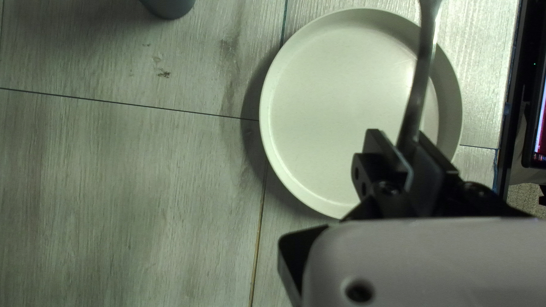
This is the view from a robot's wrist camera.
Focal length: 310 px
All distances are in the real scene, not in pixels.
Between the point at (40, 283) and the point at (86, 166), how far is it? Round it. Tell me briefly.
My estimate is 0.15m.
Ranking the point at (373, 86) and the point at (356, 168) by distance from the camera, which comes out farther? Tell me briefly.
The point at (373, 86) is the more distant one.
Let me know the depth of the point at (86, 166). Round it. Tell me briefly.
The depth is 0.35m.
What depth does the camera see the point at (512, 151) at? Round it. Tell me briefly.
That's 0.41m.
